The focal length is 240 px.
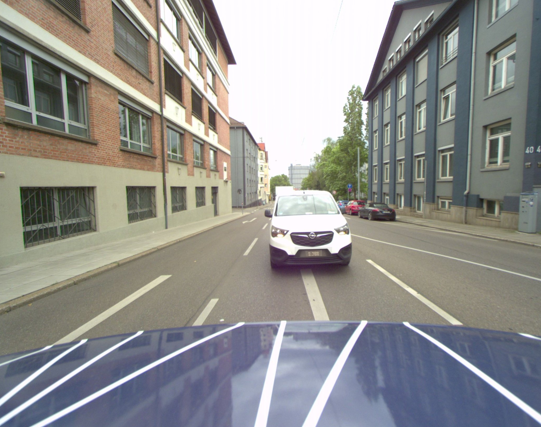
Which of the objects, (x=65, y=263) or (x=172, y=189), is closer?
(x=65, y=263)

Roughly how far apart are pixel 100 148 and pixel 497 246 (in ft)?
47.8

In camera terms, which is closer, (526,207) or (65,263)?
(65,263)

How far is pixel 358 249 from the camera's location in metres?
7.64

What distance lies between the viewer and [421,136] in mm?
17242

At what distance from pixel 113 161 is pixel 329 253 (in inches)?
356

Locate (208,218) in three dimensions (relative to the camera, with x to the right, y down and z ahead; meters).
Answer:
(-5.14, 0.36, 20.56)

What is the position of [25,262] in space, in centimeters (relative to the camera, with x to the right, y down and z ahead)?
(-607, 121, 638)

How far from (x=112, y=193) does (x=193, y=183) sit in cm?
794

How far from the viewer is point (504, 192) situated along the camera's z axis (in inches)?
420

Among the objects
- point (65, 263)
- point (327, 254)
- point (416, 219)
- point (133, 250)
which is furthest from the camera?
point (416, 219)

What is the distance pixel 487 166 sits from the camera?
11838mm

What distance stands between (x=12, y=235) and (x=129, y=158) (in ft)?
16.7

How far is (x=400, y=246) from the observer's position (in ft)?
26.4

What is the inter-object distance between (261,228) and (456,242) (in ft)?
30.6

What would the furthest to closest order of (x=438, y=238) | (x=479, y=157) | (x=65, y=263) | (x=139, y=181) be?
(x=479, y=157), (x=139, y=181), (x=438, y=238), (x=65, y=263)

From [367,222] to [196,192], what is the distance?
42.1 ft

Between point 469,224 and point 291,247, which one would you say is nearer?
point 291,247

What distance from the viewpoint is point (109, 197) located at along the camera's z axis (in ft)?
30.1

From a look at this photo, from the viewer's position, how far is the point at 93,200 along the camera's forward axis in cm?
852

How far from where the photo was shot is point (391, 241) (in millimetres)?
9008

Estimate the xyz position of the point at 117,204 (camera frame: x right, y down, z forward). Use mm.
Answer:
(-5864, -363, 9603)

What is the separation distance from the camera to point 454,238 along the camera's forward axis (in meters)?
9.76
